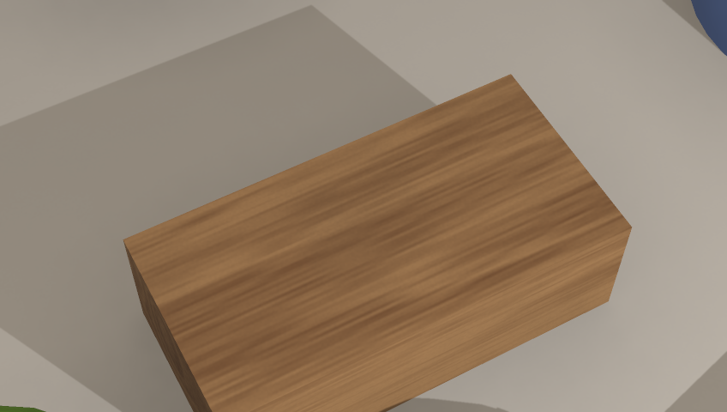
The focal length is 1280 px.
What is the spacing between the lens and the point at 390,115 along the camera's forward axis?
1.158ft

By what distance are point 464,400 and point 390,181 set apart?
0.180 ft

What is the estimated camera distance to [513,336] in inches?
12.07

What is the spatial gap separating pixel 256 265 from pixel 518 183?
0.210 feet

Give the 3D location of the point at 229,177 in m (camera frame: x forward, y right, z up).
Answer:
(0.341, -0.036, 0.008)

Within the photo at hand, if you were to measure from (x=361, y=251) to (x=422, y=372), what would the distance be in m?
0.032

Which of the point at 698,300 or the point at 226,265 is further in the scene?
the point at 698,300

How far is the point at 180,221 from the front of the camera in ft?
0.960

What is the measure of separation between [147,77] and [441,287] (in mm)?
122

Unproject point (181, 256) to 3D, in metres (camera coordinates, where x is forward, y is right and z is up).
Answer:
(0.287, -0.041, -0.011)

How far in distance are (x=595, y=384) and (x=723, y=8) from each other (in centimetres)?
11.9

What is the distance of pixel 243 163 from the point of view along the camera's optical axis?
343 millimetres

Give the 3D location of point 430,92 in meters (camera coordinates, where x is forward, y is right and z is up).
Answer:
(0.358, 0.019, 0.032)

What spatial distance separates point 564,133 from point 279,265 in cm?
10.3

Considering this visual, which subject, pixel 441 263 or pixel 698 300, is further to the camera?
pixel 698 300

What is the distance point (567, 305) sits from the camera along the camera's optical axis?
30.8 centimetres

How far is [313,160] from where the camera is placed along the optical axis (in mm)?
302

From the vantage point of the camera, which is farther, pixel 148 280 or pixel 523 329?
pixel 523 329

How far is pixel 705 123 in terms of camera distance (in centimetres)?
35.2

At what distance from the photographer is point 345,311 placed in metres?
0.279

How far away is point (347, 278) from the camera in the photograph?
0.284 m
